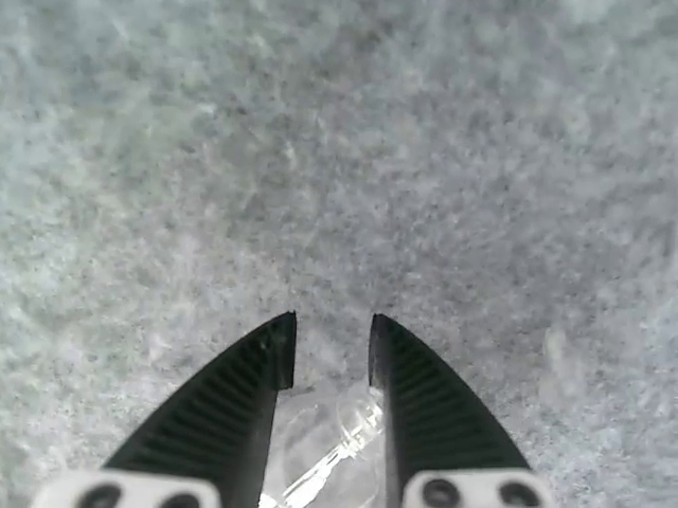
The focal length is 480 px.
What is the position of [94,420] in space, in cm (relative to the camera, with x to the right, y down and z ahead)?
(-8.4, 5.4, 15.7)

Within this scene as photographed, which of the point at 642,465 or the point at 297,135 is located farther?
the point at 642,465

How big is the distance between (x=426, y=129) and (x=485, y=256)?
0.124 feet

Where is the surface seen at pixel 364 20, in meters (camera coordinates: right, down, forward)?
(0.004, -0.052, 0.107)

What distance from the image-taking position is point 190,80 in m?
0.114

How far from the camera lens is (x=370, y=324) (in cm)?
13.8

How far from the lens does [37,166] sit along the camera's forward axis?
12.4cm

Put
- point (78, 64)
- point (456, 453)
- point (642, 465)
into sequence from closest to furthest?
point (456, 453), point (78, 64), point (642, 465)

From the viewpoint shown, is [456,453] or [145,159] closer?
[456,453]

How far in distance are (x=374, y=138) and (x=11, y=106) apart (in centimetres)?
9.1

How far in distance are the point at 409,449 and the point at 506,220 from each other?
0.065 meters

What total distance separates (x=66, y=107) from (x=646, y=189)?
14.5 cm

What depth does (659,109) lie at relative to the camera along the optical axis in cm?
11.2

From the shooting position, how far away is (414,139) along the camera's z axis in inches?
4.60

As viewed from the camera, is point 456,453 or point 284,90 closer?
point 456,453

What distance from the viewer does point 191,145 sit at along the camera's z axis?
0.120 m

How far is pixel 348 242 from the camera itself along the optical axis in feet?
0.421

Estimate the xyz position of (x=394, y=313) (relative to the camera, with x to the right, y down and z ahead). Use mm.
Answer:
(13, 17, 137)

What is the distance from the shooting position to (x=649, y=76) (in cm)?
10.9

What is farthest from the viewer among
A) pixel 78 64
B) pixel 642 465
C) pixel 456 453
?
pixel 642 465

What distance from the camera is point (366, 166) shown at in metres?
0.120

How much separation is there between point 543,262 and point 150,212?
106mm
